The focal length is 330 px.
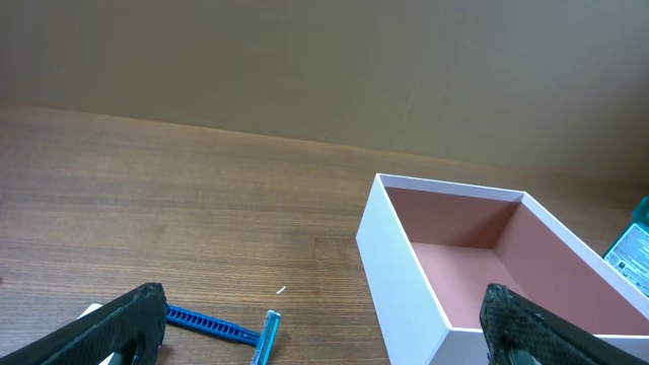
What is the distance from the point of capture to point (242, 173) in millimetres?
479

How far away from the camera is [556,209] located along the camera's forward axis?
576 mm

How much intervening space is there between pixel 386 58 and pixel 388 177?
296 mm

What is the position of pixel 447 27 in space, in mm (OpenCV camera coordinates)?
(206, -259, 545)

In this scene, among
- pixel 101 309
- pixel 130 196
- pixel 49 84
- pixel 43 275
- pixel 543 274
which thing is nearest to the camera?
pixel 101 309

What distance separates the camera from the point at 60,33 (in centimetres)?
48.9

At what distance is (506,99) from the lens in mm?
628

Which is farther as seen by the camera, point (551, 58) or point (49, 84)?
point (551, 58)

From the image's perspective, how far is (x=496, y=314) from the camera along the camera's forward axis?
3.42 inches

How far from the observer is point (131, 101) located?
552 millimetres

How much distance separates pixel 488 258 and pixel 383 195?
0.19m

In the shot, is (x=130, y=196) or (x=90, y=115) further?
(x=90, y=115)

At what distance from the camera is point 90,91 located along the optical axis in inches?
21.10

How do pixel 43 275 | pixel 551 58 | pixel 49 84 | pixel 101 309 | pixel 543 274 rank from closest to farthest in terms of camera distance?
1. pixel 101 309
2. pixel 43 275
3. pixel 543 274
4. pixel 49 84
5. pixel 551 58

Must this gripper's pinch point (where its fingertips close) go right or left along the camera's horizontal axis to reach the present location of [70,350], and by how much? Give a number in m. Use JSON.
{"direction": "left", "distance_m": 0.047}

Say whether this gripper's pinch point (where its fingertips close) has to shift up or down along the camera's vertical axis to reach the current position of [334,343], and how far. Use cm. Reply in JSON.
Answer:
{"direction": "down", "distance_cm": 10.1}

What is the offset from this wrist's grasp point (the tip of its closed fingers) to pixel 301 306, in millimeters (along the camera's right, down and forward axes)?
(-20, 79, 205)

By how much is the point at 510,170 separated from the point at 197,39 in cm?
65.1

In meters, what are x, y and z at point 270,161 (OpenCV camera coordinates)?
(-0.086, -0.034, 0.526)

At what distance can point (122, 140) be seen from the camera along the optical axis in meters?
0.49

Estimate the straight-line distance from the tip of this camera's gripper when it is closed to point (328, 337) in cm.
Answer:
20.8

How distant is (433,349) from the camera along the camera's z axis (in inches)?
8.25

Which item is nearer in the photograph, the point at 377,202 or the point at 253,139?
the point at 377,202

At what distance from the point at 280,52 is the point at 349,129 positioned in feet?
0.61

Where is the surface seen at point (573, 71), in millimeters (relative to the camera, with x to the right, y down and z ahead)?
(468, -210, 611)

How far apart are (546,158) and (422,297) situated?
0.65 meters

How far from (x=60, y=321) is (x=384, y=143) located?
54.7 cm
